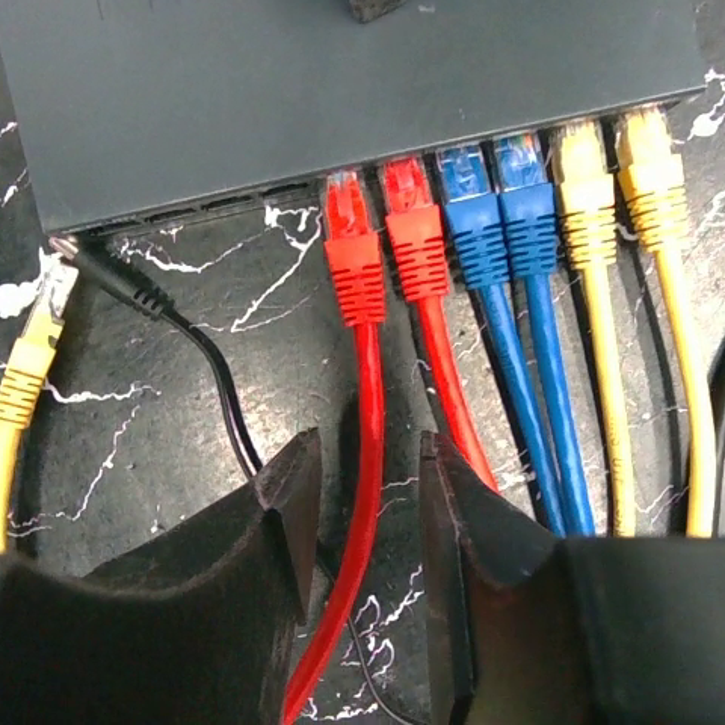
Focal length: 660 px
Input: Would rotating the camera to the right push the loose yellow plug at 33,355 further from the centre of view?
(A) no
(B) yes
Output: (B) yes
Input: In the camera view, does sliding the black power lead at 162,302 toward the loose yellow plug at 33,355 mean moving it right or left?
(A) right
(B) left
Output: (B) left
